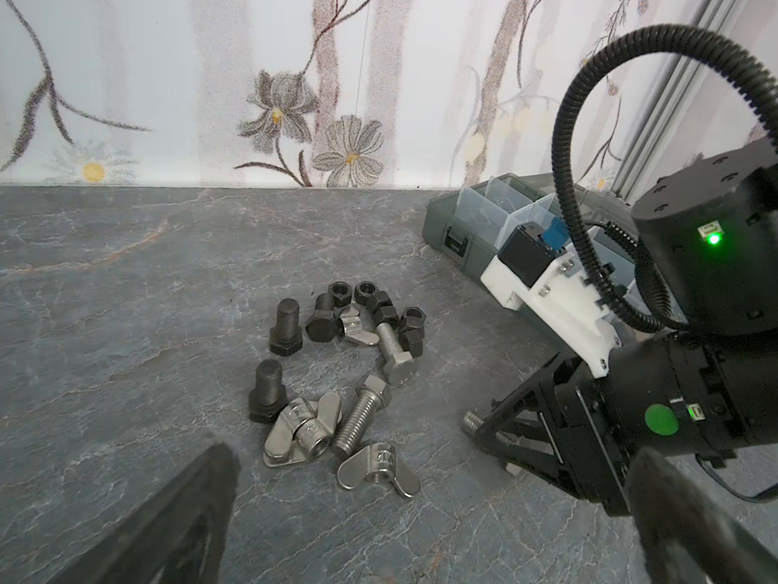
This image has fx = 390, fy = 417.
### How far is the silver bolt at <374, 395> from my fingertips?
The silver bolt at <374, 395> is 0.196 m away.

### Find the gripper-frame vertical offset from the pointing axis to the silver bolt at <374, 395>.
Move 0.130 m down.

